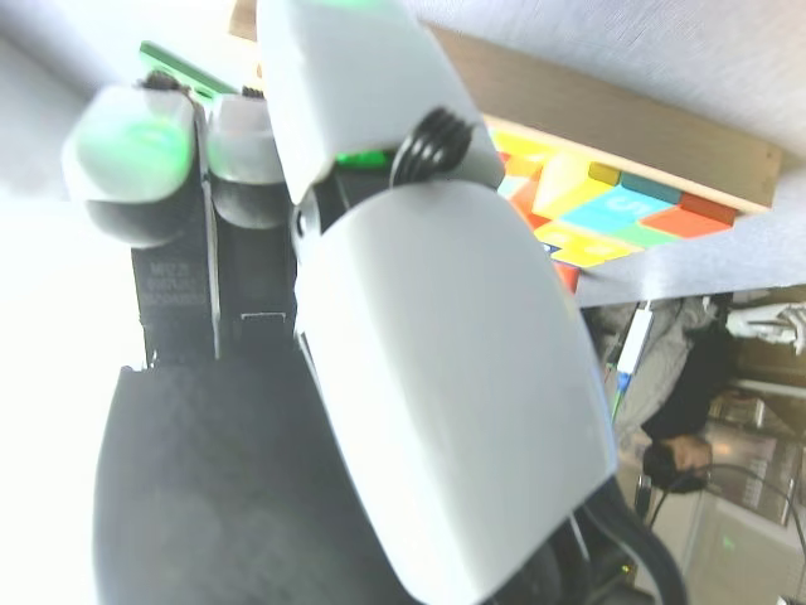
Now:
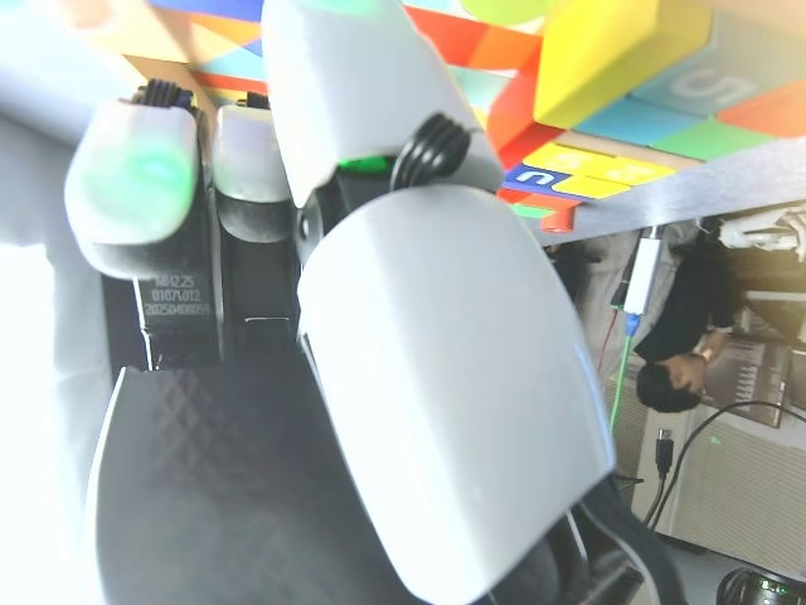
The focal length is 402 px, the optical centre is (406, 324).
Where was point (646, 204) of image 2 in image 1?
[639, 279]
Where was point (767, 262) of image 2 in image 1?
[774, 356]
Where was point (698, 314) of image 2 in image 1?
[703, 396]
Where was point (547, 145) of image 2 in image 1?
[542, 227]
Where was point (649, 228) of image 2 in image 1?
[645, 302]
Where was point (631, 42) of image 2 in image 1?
[579, 180]
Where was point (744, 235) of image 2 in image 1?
[749, 324]
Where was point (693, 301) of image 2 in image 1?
[703, 385]
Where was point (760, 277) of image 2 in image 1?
[770, 370]
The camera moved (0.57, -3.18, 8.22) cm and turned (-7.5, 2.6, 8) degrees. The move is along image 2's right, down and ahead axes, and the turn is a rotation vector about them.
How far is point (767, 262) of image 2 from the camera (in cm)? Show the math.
Match in image 1: (774, 356)
Lens distortion: too large to triangulate
Estimated depth ~ 123.7 cm
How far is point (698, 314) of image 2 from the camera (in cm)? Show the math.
Match in image 1: (703, 396)
Lens distortion: too large to triangulate
Estimated depth ~ 132.6 cm
